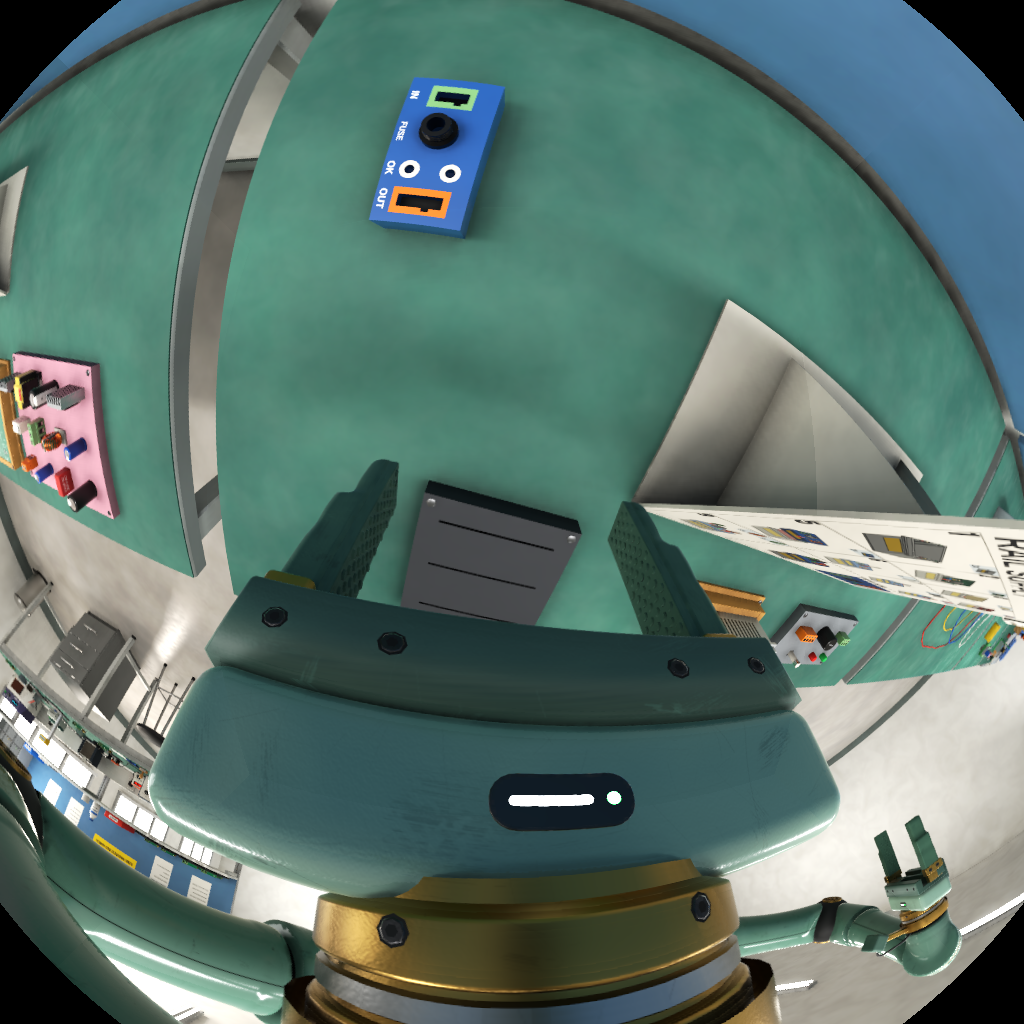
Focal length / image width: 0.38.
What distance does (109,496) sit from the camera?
0.952 feet

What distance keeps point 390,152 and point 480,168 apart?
0.058 meters

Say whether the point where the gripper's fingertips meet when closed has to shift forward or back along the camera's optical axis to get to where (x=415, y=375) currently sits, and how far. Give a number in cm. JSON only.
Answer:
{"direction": "forward", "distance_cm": 11.6}

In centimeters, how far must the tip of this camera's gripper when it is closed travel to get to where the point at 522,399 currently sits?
15.1

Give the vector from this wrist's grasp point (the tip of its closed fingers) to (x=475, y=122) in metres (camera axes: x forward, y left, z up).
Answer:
(-0.003, 0.021, 0.232)

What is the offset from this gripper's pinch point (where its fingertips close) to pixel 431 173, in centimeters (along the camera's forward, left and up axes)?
(1.5, 4.7, 20.0)

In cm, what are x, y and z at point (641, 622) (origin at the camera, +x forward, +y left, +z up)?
(11.8, -4.2, -3.6)

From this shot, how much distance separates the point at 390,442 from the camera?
29.5 centimetres

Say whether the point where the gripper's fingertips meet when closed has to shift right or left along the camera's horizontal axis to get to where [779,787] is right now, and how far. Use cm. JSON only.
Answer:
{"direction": "right", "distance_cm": 4.4}

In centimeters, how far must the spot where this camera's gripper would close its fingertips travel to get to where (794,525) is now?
15.9

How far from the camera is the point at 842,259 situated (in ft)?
0.671

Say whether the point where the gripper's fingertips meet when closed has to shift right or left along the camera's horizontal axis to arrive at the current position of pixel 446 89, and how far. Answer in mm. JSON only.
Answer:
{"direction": "left", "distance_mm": 39}

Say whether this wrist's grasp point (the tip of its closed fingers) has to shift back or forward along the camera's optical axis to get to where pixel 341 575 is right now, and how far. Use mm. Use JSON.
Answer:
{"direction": "back", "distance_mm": 65}

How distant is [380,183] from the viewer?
0.168 metres

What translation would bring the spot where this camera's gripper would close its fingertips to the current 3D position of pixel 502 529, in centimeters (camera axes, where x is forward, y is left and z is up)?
(16.0, 0.7, -1.8)

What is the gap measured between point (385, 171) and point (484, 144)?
62mm

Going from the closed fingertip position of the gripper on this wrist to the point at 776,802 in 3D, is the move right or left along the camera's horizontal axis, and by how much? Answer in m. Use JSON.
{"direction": "right", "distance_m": 0.042}

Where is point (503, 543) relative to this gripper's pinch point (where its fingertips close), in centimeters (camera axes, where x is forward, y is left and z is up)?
(16.8, 0.6, -3.0)

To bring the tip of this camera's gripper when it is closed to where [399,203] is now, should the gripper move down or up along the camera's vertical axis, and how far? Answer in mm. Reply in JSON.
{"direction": "up", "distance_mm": 190}

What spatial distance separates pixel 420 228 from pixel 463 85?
10.8 cm
